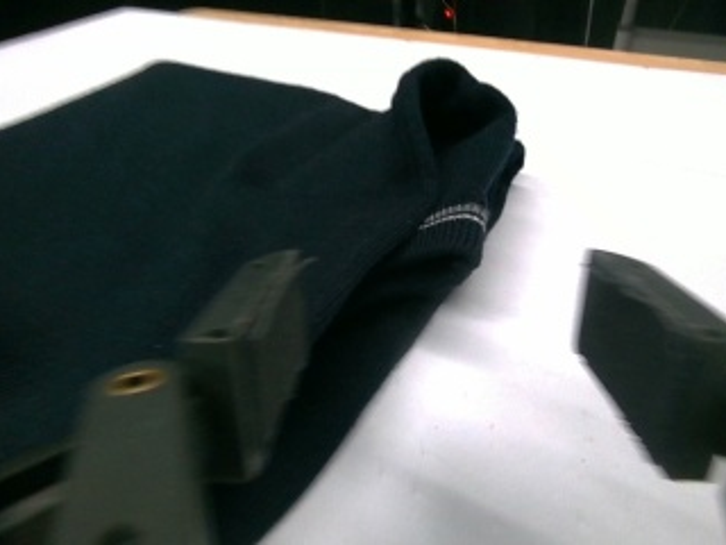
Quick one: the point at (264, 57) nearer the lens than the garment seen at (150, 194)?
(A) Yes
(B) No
B
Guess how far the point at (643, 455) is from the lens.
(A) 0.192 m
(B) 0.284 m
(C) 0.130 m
C
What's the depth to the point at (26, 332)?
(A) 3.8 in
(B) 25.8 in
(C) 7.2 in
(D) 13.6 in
C
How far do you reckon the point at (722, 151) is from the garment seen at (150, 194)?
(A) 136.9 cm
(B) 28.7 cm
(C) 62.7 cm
B
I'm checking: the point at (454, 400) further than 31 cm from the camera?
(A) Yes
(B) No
B
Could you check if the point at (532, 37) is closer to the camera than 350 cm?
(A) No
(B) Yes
B
